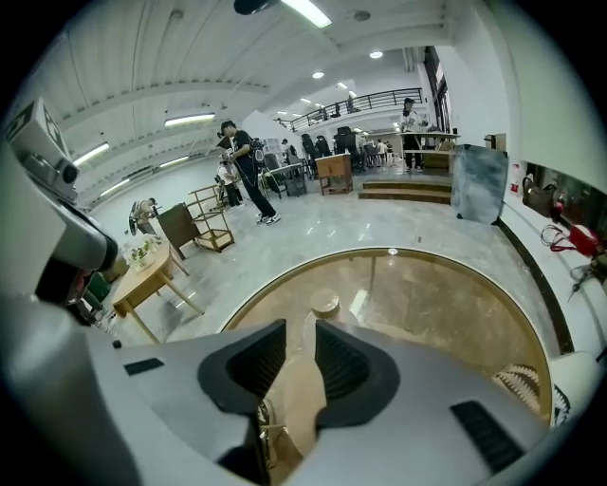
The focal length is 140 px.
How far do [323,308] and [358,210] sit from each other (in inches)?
75.02

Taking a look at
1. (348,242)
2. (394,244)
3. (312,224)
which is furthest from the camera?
(312,224)

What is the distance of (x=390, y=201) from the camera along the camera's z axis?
73.23 inches

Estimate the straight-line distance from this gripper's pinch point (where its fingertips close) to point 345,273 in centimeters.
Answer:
27.1

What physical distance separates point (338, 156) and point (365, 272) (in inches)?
102.56

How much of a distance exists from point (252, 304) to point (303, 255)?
905 mm

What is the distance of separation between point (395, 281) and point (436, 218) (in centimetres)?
155.0

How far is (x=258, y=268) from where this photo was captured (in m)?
1.181

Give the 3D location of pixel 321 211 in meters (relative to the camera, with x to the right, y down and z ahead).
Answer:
(0.271, -0.540, 2.066)

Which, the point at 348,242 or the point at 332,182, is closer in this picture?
the point at 348,242

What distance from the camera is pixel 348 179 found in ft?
8.456

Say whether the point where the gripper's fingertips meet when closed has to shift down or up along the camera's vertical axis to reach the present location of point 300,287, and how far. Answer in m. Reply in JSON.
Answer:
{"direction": "down", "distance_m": 0.043}

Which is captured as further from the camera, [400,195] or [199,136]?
[199,136]

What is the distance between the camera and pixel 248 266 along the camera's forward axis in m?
1.240

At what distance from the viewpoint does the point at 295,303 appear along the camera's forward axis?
333 mm

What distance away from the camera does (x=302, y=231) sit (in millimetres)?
1617

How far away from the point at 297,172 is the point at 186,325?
3.626 meters

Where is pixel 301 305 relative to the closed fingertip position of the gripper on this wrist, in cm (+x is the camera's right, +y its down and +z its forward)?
(0.1, 8.6, 23.0)

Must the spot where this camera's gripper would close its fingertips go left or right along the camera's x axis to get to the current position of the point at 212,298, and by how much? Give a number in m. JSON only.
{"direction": "left", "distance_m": 0.689}

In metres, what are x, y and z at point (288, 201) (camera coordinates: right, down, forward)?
(-0.326, -1.022, 3.083)

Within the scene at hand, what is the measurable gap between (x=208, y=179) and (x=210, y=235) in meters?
3.968

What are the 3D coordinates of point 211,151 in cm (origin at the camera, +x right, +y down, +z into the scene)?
(-341.5, -360.5, 423.6)

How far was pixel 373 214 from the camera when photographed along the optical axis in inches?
63.17

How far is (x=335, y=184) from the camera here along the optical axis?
2869mm

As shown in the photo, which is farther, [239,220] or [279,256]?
[239,220]

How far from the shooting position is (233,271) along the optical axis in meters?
1.220

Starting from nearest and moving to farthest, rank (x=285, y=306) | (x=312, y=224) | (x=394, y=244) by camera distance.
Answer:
(x=285, y=306)
(x=394, y=244)
(x=312, y=224)
